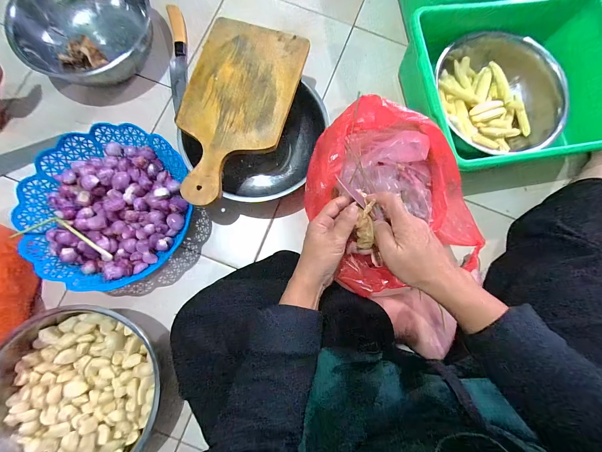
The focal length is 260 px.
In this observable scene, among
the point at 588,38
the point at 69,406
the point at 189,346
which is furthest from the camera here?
the point at 588,38

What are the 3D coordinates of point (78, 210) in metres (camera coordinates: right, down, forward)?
(-0.384, -0.027, 0.447)

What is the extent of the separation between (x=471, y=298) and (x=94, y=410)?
556 mm

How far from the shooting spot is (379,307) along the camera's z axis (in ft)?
1.412

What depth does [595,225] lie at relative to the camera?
45.0cm

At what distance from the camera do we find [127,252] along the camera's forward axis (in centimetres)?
44.5

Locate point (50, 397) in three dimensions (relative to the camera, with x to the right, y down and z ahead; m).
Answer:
(-0.389, 0.267, 0.401)

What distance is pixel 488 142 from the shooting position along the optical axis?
51.3 cm

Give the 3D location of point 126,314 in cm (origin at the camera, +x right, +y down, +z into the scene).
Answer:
(-31.1, 15.7, 46.1)

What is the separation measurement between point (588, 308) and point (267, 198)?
21.01 inches

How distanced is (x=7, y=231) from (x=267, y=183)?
46.7 centimetres

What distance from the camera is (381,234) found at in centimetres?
31.4

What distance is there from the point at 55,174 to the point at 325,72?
55.7 cm

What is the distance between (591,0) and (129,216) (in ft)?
3.110

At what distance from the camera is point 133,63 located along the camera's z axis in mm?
537

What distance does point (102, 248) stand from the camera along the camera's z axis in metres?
0.432

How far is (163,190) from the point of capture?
1.496ft

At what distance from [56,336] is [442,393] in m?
0.588

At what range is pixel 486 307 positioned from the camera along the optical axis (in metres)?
0.270

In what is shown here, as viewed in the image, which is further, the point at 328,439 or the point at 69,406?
the point at 69,406

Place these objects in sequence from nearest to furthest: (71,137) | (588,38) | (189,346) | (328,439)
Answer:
(328,439) < (189,346) < (71,137) < (588,38)

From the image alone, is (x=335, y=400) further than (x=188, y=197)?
No
